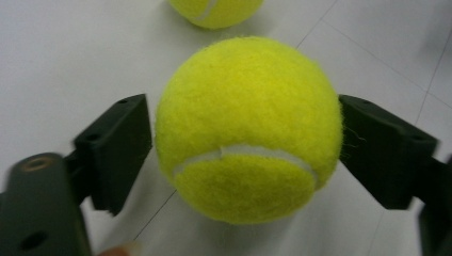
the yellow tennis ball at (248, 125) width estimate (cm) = 5.2
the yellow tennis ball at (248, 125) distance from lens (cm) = 5.3
